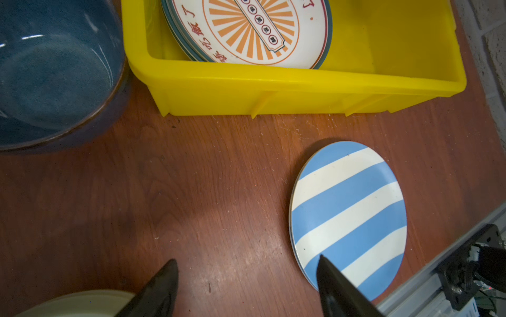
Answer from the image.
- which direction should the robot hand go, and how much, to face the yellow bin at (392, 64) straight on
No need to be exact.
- right 9 inches; up 4 inches
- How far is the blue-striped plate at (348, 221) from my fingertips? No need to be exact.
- 9 inches
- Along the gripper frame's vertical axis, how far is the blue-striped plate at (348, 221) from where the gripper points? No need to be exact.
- down 4 inches
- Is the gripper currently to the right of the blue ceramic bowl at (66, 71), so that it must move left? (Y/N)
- Y
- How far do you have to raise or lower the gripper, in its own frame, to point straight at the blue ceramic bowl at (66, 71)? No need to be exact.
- up 3 inches
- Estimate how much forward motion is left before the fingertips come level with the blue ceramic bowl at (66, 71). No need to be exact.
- 5 inches
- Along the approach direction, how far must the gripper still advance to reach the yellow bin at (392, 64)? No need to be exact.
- 10 inches
